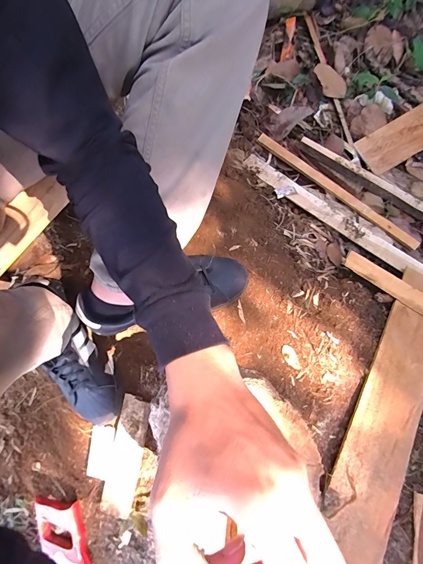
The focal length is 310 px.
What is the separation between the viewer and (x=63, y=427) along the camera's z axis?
59.0cm

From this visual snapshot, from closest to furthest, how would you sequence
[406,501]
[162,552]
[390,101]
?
[162,552]
[406,501]
[390,101]

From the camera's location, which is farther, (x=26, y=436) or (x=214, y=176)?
(x=26, y=436)

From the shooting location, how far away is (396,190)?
724 mm

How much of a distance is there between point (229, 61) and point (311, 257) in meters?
0.412

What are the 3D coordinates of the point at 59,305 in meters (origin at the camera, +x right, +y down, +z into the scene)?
(-0.229, 0.036, 0.492)

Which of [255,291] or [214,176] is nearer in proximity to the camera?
[214,176]

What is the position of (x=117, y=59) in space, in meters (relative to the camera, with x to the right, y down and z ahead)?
(-0.098, -0.234, 0.338)

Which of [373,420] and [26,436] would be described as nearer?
[373,420]

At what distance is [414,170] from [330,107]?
0.866ft

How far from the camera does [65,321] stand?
484 millimetres

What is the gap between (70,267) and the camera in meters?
0.611

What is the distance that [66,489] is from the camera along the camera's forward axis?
549mm

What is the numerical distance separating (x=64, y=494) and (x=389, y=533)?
0.516m

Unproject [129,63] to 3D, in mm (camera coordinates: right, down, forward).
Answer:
(-86, -232, 340)

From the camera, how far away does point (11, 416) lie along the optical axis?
637 mm

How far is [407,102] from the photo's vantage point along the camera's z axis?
76.9 centimetres

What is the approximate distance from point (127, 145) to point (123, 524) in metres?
0.558

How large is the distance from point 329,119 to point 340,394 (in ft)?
2.185

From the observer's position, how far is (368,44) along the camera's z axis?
0.788 meters

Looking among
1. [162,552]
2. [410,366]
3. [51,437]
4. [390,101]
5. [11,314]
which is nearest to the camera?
[162,552]

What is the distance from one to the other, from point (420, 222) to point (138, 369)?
720 mm

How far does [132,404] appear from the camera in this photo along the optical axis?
1.728 feet
